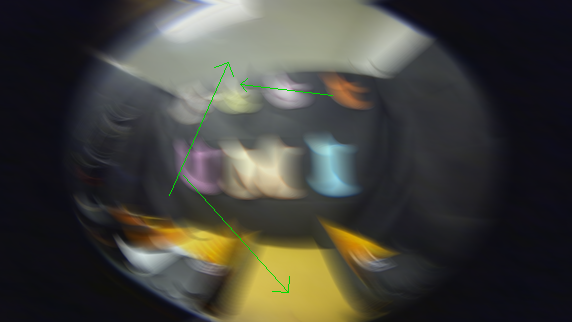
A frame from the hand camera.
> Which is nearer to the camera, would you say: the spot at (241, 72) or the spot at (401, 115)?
The spot at (401, 115) is nearer.
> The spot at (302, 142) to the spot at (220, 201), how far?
About 0.591m, straight-line.
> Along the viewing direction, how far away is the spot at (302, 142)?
It's about 0.737m away.
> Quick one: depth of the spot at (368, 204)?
Depth: 0.654m.
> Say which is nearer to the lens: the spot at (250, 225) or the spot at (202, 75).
The spot at (250, 225), by the look of it.
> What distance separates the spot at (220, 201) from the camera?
The depth is 0.729m.
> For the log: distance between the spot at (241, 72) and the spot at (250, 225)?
2.743m or so.
